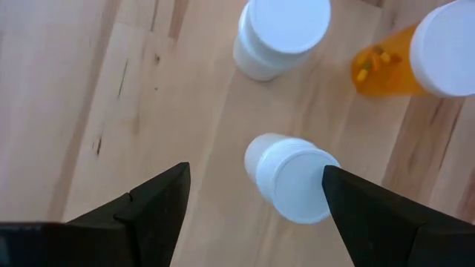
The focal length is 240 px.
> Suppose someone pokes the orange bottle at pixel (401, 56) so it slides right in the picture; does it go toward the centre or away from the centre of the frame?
Away from the centre
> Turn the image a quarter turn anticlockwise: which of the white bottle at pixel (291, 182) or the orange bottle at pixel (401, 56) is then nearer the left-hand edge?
The orange bottle
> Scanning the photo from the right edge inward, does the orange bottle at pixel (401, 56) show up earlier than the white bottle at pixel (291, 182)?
Yes
